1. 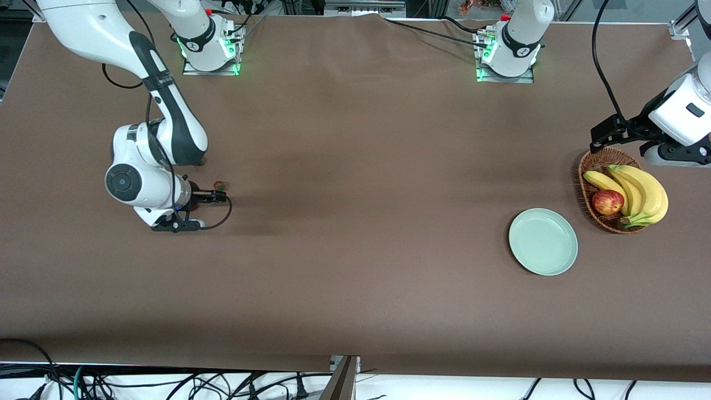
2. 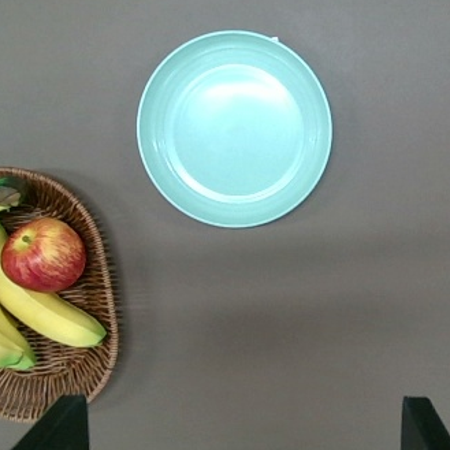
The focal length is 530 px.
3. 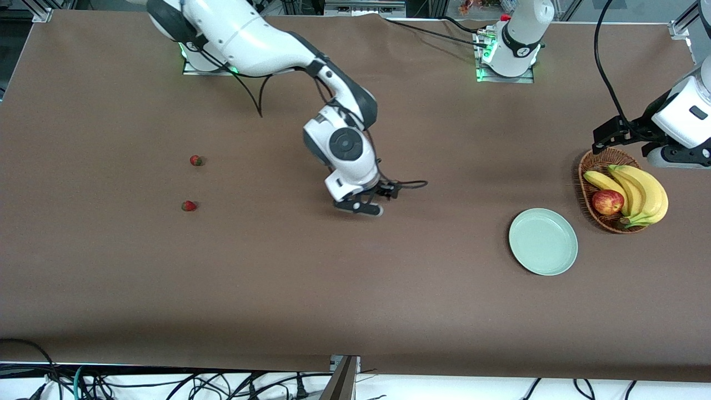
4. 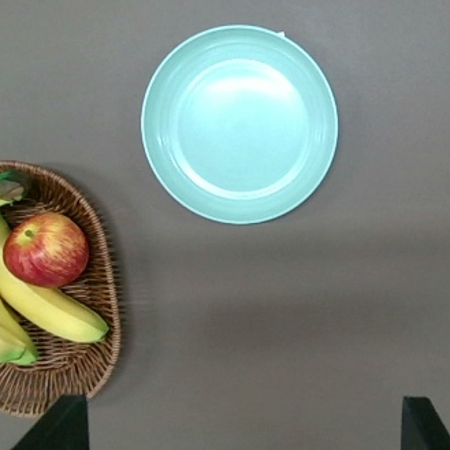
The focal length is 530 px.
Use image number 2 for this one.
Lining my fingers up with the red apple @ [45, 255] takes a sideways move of 22.1 centimetres to the left.
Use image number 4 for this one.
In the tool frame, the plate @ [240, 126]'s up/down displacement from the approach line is 11.1 centimetres up.
